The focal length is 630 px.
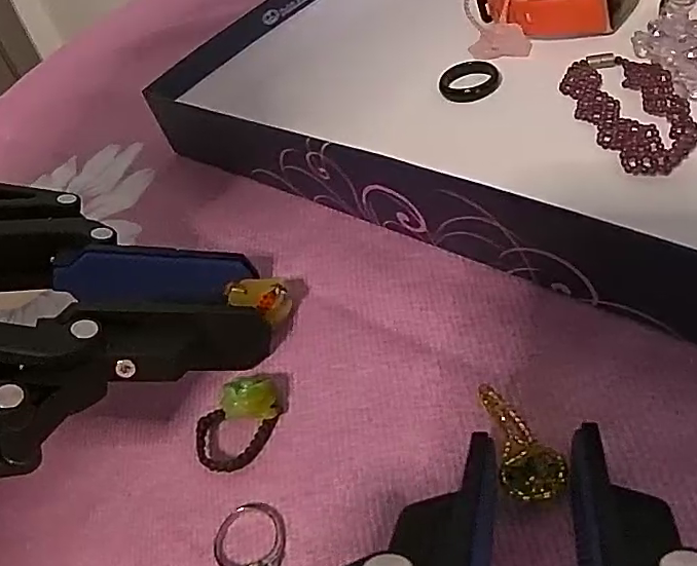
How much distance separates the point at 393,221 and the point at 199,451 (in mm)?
79

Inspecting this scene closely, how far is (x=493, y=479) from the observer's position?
0.104 metres

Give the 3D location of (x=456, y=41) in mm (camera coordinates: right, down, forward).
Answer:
(38, -92, 226)

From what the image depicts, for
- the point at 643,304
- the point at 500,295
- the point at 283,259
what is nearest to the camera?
the point at 643,304

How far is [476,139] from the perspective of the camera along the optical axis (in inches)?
7.37

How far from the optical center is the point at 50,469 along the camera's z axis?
7.07 inches

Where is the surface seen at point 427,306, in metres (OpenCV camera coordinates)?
(0.020, 0.006, 0.159)

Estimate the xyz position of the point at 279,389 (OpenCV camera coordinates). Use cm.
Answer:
(-1.9, 2.7, 16.3)

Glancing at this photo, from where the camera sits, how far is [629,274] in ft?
0.383

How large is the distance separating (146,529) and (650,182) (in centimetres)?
16.1

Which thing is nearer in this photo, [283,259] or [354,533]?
[354,533]

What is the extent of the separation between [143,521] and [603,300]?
0.420ft

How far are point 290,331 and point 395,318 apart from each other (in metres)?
0.031

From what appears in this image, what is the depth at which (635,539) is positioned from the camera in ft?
0.244

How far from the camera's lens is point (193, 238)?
0.212 metres

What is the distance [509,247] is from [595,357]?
32mm

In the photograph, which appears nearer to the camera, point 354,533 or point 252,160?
point 354,533

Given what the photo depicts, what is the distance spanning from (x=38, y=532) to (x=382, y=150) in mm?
161

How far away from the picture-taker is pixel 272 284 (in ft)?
0.578

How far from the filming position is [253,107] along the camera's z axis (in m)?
0.234

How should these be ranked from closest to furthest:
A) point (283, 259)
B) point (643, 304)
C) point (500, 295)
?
point (643, 304), point (500, 295), point (283, 259)

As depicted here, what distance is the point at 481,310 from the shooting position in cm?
15.1
